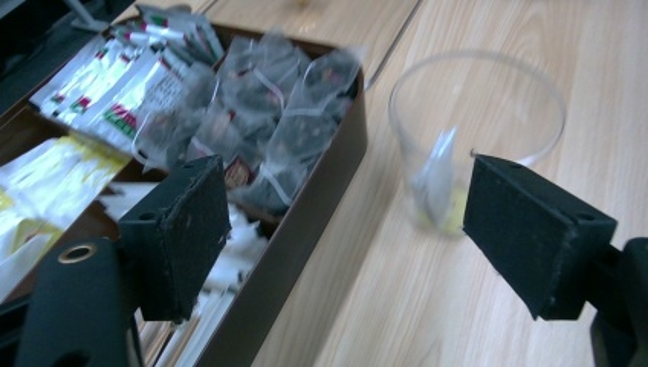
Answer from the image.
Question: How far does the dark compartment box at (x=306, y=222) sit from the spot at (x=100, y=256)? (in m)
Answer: 0.134

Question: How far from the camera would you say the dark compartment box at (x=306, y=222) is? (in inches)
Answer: 7.6

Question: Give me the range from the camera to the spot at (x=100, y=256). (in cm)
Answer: 6.5

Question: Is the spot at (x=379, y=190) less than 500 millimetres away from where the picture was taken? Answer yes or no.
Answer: Yes.

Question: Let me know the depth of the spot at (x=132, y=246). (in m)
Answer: 0.068

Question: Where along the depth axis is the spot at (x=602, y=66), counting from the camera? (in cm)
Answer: 25.9

